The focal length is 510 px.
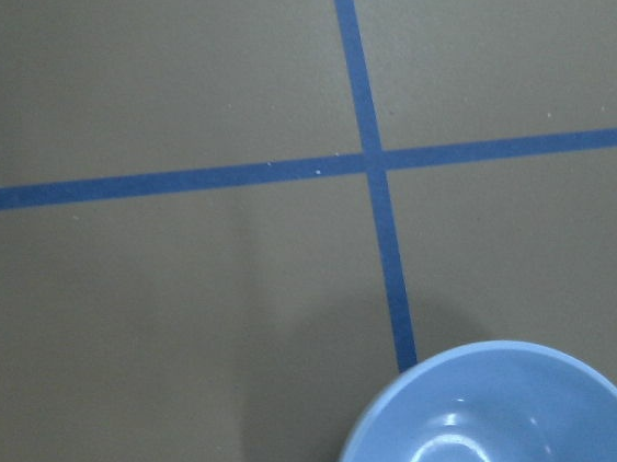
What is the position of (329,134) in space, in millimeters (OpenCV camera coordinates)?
(11, -49, 260)

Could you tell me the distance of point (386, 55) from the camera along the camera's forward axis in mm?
270

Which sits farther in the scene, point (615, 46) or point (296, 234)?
point (615, 46)

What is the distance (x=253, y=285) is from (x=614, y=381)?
19.1 centimetres

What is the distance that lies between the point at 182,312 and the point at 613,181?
23.7cm

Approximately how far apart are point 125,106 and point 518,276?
0.701 feet

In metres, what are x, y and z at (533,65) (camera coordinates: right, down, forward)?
(0.124, -0.091, 0.280)

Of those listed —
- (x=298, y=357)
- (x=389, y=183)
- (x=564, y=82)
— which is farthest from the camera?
(x=564, y=82)

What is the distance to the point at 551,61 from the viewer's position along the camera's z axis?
0.281 metres

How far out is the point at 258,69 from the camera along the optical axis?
0.261m

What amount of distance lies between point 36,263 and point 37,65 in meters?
0.096

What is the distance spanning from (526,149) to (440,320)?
0.104m

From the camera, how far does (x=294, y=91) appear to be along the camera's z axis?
0.261 metres

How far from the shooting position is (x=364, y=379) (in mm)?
241

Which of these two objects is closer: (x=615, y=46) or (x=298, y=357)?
(x=298, y=357)

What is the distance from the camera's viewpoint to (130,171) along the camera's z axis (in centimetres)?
24.5

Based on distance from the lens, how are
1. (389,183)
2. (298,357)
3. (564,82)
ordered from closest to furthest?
1. (298,357)
2. (389,183)
3. (564,82)

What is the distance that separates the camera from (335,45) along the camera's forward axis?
268 mm

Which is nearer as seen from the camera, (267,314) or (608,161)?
(267,314)

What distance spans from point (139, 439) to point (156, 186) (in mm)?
116

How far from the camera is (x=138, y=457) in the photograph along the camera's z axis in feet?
0.732

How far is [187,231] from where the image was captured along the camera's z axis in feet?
0.796

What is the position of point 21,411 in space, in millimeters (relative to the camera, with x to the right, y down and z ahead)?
(-125, 78, 221)
